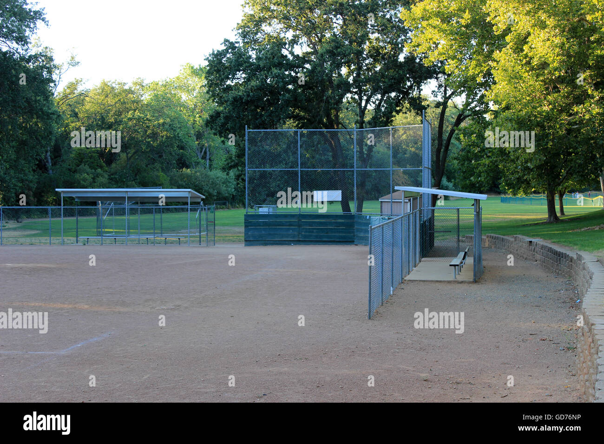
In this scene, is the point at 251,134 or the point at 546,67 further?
the point at 251,134

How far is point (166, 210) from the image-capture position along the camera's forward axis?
6147cm

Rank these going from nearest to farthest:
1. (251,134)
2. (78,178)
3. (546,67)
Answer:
(546,67)
(251,134)
(78,178)

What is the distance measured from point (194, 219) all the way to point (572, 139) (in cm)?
3524

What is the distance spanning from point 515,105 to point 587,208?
1548 inches

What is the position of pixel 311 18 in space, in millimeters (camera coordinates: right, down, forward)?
(593, -12674, 36438)

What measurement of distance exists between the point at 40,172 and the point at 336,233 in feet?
139

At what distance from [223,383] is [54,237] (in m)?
29.5

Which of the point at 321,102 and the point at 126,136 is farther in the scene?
the point at 126,136

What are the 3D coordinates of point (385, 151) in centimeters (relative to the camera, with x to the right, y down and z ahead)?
(357, -304, 2509)

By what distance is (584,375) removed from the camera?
6.40 metres

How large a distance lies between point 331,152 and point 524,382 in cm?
2085

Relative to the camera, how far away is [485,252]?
861 inches

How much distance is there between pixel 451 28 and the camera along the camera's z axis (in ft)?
100.0

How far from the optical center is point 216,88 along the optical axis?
3647cm

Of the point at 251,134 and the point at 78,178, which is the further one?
the point at 78,178

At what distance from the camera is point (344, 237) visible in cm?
2570

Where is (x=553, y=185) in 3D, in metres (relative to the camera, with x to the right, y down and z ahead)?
(11.36, -1.65, 26.45)

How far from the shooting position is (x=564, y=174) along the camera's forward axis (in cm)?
2698

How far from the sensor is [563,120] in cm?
2177

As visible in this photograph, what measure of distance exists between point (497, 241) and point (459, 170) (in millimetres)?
13856

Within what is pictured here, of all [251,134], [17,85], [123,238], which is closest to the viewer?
[251,134]

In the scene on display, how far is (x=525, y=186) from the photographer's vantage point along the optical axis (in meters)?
28.0
